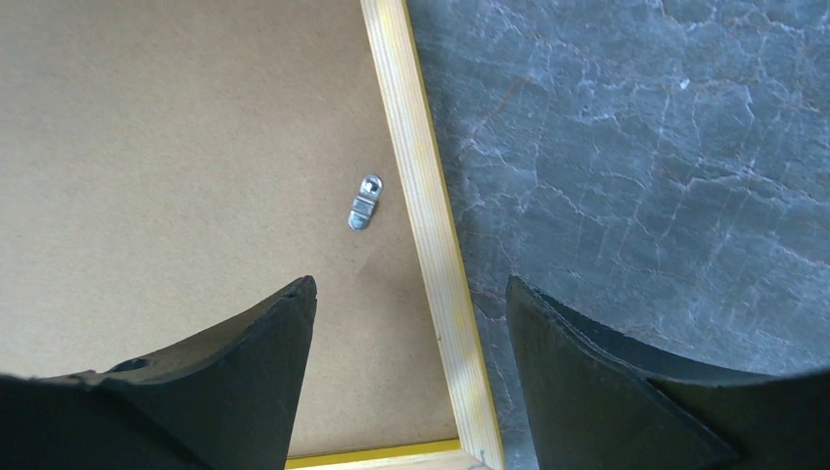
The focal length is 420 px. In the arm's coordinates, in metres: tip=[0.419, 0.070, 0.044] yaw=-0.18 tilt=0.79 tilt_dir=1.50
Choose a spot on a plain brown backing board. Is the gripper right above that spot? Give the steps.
Plain brown backing board: at (194, 131)
Spot straight below the gripper: (417, 271)
Error right in the picture ≈ -0.096 m
Error up in the picture ≈ 0.060 m
Picture right, in the arm's axes = (cos(yaw), sin(yaw)) = (cos(-0.18), sin(-0.18)) = (0.984, -0.179)
Picture up, in the arm's axes = (-sin(yaw), cos(yaw)) = (0.179, 0.984)
Move = error right * picture right + error up * picture up = -0.096 * (0.984, -0.179) + 0.060 * (0.179, 0.984) = (-0.084, 0.076) m
Target = tip + move = (0.419, 0.070) + (-0.084, 0.076) = (0.335, 0.146) m
Length of the move = sqrt((-0.084)^2 + 0.076^2) = 0.113 m
Lined up (within 0.02 m)? 0.113 >= 0.02, so no
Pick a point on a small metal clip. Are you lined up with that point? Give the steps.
Small metal clip: at (364, 203)
Spot straight below the gripper: (417, 271)
Error right in the picture ≈ -0.021 m
Error up in the picture ≈ 0.029 m
Picture right, in the arm's axes = (cos(yaw), sin(yaw)) = (cos(-0.18), sin(-0.18)) = (0.984, -0.179)
Picture up, in the arm's axes = (-sin(yaw), cos(yaw)) = (0.179, 0.984)
Move = error right * picture right + error up * picture up = -0.021 * (0.984, -0.179) + 0.029 * (0.179, 0.984) = (-0.015, 0.032) m
Target = tip + move = (0.419, 0.070) + (-0.015, 0.032) = (0.404, 0.102) m
Length of the move = sqrt((-0.015)^2 + 0.032^2) = 0.035 m
Lined up (within 0.02 m)? 0.035 >= 0.02, so no
